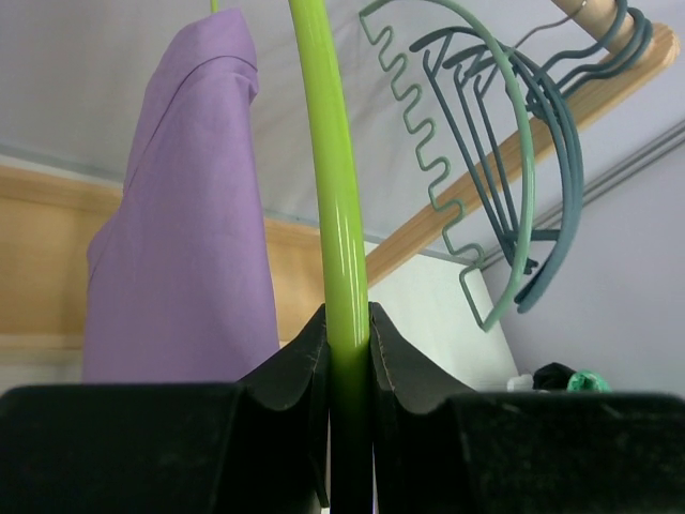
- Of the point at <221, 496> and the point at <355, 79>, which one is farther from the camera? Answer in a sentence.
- Comparing the point at <355, 79> with the point at <221, 496>, the object at greater depth is the point at <355, 79>.
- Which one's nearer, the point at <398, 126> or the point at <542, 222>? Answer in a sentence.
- Of the point at <398, 126> and the point at <542, 222>, the lower depth value goes to the point at <398, 126>.
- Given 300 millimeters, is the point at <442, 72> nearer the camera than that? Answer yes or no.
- No
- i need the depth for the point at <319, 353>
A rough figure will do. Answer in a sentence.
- The point at <319, 353> lies at roughly 98 millimeters from the camera.
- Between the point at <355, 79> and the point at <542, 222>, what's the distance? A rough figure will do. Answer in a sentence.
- Measured in 3D, the distance from the point at <355, 79> to the point at <542, 222> is 651 millimeters.
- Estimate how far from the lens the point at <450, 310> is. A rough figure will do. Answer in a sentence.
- The distance between the lens and the point at <450, 310> is 961 millimeters.
